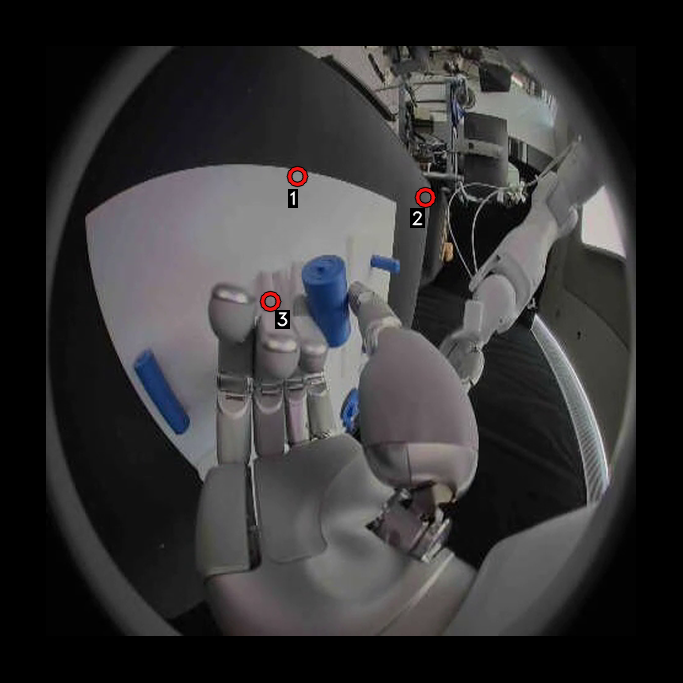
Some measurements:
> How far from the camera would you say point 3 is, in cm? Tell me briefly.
13.1 cm from the camera.
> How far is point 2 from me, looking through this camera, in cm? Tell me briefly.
41.8 cm.
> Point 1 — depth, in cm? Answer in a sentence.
Point 1 sits about 11.2 cm away.
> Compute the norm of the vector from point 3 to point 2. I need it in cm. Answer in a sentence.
My estimate is 56.8 cm.
